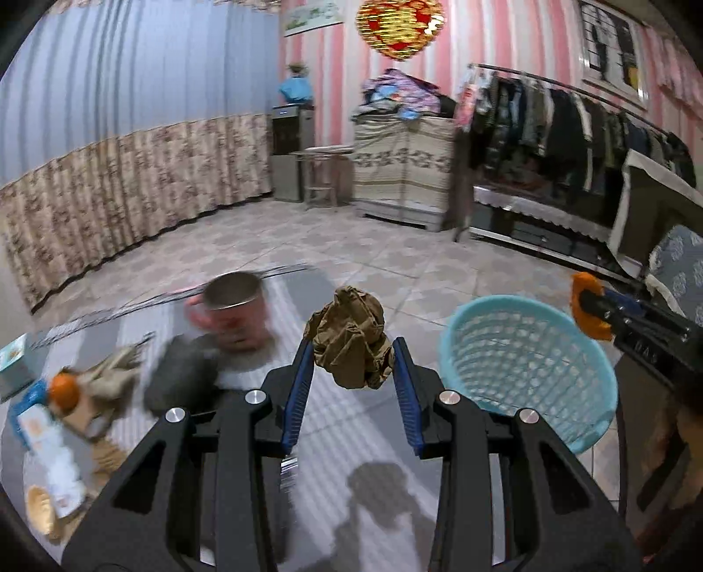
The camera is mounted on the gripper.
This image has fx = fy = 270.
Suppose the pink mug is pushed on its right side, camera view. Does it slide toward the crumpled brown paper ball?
no
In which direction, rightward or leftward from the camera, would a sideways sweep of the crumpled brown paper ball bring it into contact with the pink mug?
leftward
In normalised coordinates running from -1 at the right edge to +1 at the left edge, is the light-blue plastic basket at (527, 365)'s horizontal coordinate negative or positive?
negative
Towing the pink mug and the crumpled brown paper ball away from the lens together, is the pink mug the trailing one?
no
